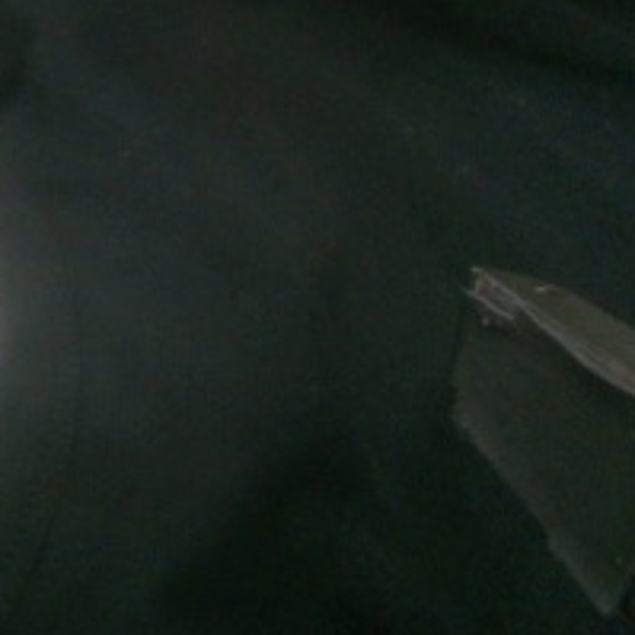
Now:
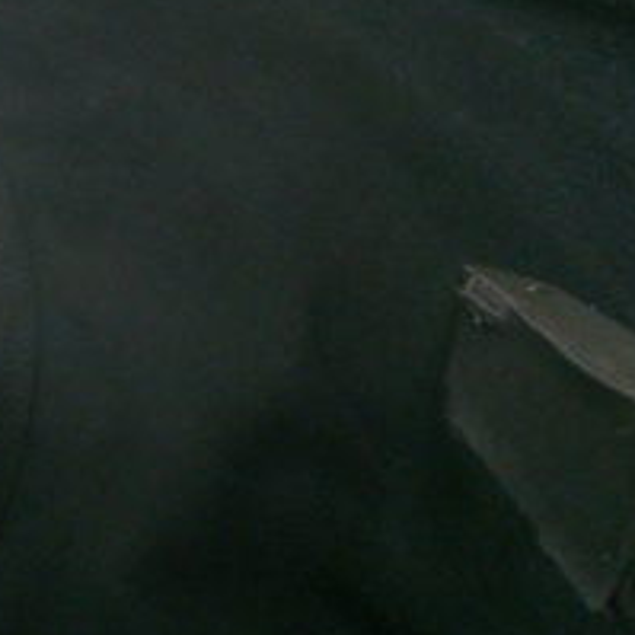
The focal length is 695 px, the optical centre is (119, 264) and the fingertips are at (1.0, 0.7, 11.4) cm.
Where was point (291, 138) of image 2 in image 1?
[306, 183]
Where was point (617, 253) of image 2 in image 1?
[614, 302]
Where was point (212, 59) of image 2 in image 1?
[231, 107]
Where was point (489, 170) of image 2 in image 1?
[493, 216]
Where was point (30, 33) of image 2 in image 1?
[61, 82]
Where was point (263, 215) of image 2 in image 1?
[278, 255]
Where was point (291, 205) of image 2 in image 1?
[305, 246]
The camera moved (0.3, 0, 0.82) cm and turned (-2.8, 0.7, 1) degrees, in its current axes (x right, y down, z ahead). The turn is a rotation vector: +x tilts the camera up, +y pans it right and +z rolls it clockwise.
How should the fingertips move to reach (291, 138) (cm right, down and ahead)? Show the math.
Match in image 1: (306, 183)
Lens distortion: small
Without the rotation = (306, 183) rotated by (2.8, -0.7, -1) degrees = (296, 145)
Shift in y = 145 - 138 = 7 px, too small to triangulate
Estimated depth ≈ 14.0 cm
Right of the camera = (x - centre x) · depth / focal length = (291 - 119) · 14.0 / 695 = 3.5 cm
Down from the camera = (y - centre y) · depth / focal length = (138 - 264) · 14.0 / 695 = -2.5 cm
From the fingertips = (right, down, depth) - fingertips = (3.5, -2.5, 14.0) - (1.0, 0.7, 11.4) = (2.5, -3.2, 2.6) cm
If I closed now, would that point be between the fingertips? no
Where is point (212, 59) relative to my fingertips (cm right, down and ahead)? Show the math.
Match in image 1: (231, 107)
Lens distortion: small
Without the rotation = (231, 107) rotated by (2.8, -0.7, -1) degrees = (221, 69)
Shift in y = 69 - 59 = 10 px
Pixels from centre = 69 - 264 = -195 px
Depth = (focal length · move down - pixels from centre · move ahead) / shift = (695 · 0 - (-195) · 0.82) / 10 = (0 - (-159.9)) / 10 = 159.9 / 10 = 16.0 cm
Right of the camera = (x - centre x) · depth / focal length = (212 - 119) · 16.0 / 695 = 2.1 cm
Down from the camera = (y - centre y) · depth / focal length = (59 - 264) · 16.0 / 695 = -4.7 cm
From the fingertips = (right, down, depth) - fingertips = (2.1, -4.7, 16.0) - (1.0, 0.7, 11.4) = (1.1, -5.4, 4.6) cm
If I closed now, would that point be between the fingertips? no
